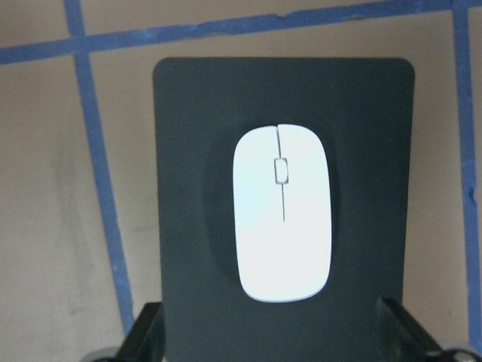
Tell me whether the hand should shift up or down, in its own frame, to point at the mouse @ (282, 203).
up

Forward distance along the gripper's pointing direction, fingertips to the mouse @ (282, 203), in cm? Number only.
6.1

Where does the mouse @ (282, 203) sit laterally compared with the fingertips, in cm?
right 1.2

